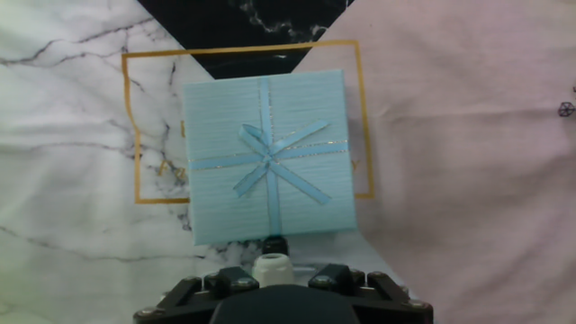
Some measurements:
**Question:** So how far away from us is point (27,195) in this picture? Round it.
**Answer:** 17 in

**Question:** So how far away from us is point (83,94) in this picture? Round it.
**Answer:** 17 in

**Question:** So how far away from us is point (274,103) in this picture? Round it.
**Answer:** 15 in

**Question:** So how far away from us is point (106,160) in this picture? Round it.
**Answer:** 17 in

